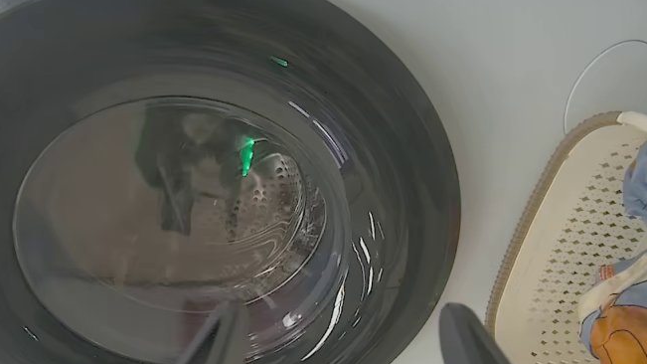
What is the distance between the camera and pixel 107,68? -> Pixel 107,68 sits about 14.3 in away.
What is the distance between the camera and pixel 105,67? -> Pixel 105,67 sits about 14.3 in away.
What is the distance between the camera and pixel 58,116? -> Pixel 58,116 sits about 14.9 in away.
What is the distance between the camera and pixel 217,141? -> Pixel 217,141 sits about 18.0 in away.
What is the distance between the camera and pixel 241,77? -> Pixel 241,77 sits about 15.3 in away.
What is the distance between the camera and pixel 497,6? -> Pixel 497,6 sits about 17.0 in away.
